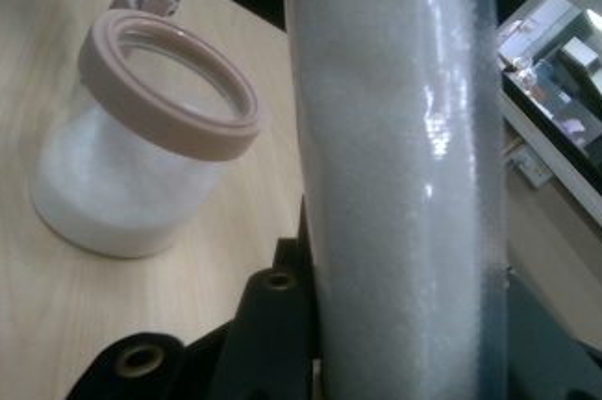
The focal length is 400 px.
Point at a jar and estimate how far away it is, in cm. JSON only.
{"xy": [167, 121], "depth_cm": 15.0}
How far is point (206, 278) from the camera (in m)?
0.230
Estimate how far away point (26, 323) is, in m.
0.159
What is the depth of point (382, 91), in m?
0.059
